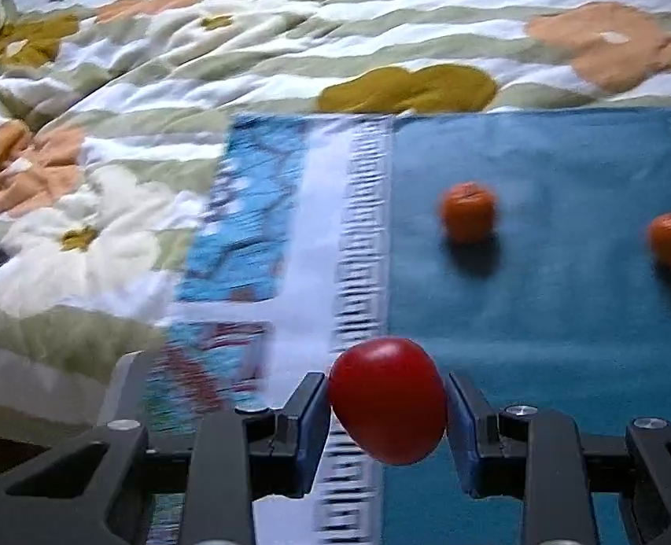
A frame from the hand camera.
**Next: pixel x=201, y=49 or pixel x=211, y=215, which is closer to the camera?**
pixel x=211, y=215

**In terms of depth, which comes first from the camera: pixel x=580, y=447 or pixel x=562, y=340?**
pixel x=580, y=447

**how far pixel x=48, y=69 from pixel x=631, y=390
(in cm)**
111.4

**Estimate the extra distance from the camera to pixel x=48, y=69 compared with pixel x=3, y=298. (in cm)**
34.3

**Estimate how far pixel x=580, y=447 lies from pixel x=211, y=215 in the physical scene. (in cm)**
35.3

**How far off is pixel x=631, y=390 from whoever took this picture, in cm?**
27.5

